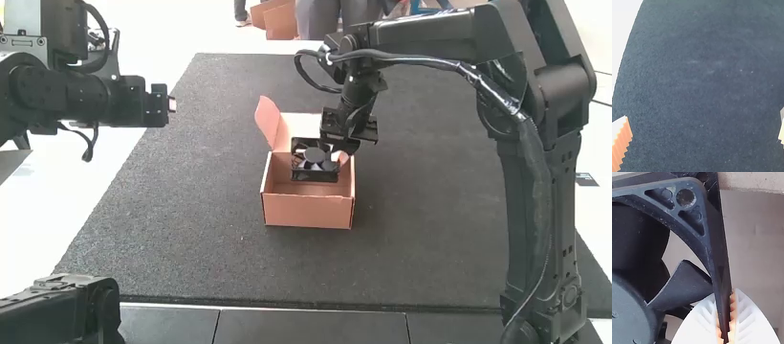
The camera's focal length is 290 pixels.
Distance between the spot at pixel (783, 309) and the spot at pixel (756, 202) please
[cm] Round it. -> Straight line: 8 cm.
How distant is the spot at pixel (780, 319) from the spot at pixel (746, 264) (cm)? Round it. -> They're about 5 cm apart.
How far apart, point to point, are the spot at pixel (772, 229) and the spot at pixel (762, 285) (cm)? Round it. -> Close to 4 cm.
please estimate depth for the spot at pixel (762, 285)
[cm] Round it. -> Maybe 21 cm.
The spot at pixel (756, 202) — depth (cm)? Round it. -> 19 cm.
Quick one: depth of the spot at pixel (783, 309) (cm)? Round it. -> About 20 cm from the camera.
